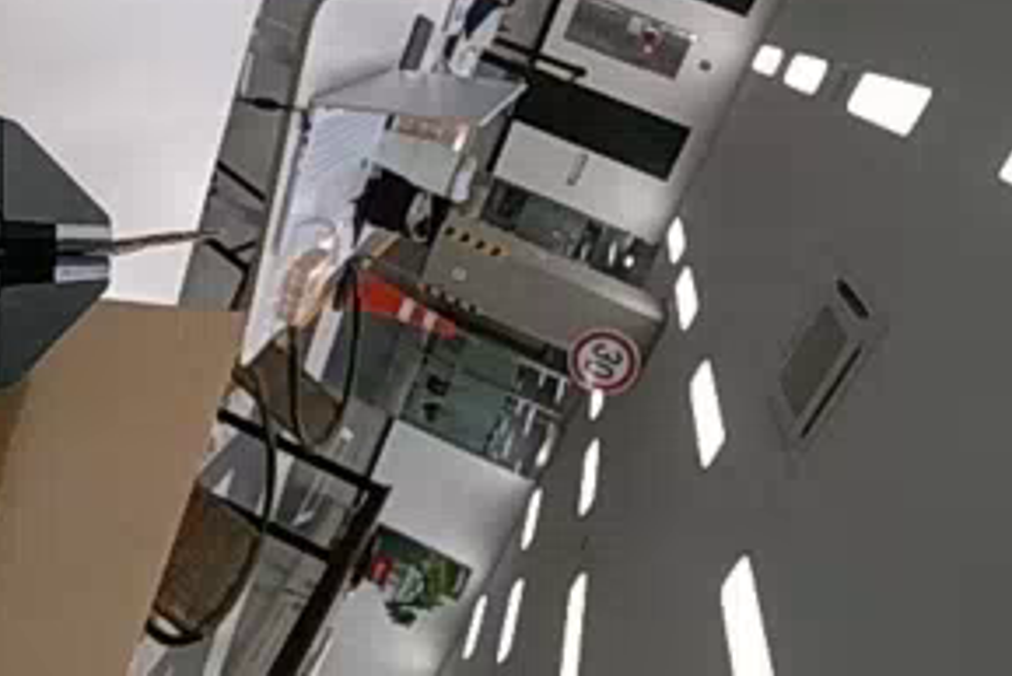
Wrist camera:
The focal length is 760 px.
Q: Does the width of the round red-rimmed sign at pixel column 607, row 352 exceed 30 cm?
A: yes
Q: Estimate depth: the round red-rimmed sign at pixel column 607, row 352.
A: 5.237 m
